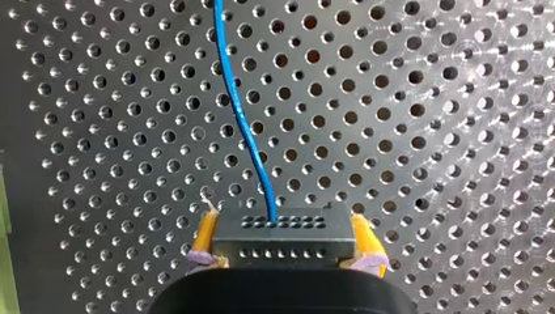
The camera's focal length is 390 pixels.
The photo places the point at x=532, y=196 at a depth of 23.9 cm.
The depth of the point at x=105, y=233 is 27.9 cm.
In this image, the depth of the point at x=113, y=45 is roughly 25.3 cm.
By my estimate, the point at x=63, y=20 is 25.2 cm from the camera.
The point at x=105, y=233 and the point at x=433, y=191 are 22.3 cm apart.
